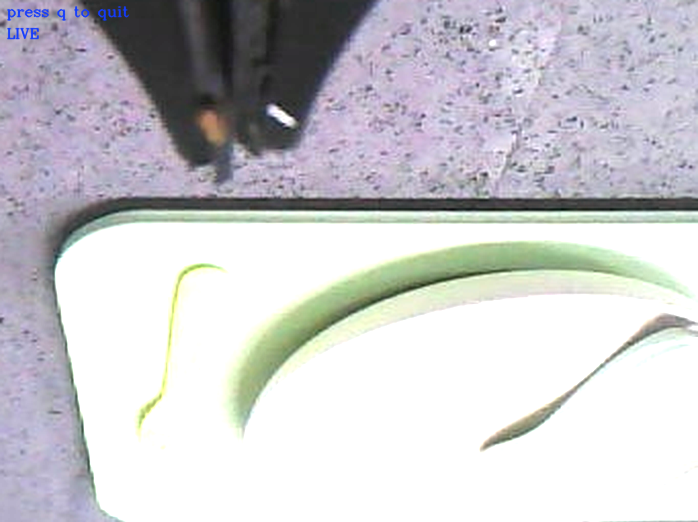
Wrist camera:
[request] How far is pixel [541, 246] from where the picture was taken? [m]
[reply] About 0.397 metres
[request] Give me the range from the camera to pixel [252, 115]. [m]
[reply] About 0.103 metres
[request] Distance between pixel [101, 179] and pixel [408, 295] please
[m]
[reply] About 0.123 metres
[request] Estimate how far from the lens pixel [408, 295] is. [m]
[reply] About 0.389 metres
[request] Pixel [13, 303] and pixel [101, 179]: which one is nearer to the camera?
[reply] Pixel [101, 179]
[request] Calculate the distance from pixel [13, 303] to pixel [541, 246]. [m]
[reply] About 0.210 metres
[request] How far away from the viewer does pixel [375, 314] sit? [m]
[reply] About 0.388 metres
